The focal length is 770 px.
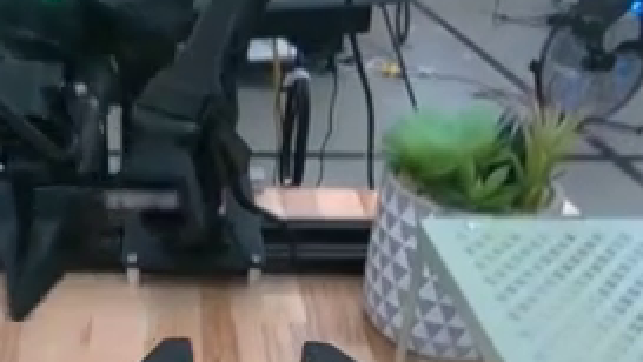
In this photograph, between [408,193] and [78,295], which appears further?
[78,295]

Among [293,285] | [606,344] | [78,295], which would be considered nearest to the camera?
[606,344]

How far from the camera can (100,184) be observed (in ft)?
1.455

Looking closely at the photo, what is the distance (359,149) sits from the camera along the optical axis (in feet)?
9.607

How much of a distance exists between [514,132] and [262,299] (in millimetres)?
236

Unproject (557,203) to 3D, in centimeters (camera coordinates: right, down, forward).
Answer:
(16.4, 1.8, 58.7)

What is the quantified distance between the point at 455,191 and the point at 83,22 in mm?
280

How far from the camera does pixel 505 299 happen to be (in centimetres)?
40.1

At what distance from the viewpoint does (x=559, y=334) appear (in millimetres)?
377

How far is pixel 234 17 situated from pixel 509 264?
27.4cm

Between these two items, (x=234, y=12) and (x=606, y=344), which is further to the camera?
(x=234, y=12)

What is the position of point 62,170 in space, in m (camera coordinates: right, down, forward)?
(-0.153, -0.007, 0.436)

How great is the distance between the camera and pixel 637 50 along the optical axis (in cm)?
359.0

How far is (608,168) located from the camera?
312.9cm

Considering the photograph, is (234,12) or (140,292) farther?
(140,292)

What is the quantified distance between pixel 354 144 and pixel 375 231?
235.5 cm

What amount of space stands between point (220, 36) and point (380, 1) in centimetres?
66.0

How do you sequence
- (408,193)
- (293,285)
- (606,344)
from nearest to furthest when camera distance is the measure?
(606,344)
(408,193)
(293,285)

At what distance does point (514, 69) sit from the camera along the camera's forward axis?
12.824ft

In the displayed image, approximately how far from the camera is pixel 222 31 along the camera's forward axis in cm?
56.4

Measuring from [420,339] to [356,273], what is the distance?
12.3cm

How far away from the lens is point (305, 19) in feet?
3.755

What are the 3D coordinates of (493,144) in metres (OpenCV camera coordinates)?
(0.119, -0.025, 0.584)
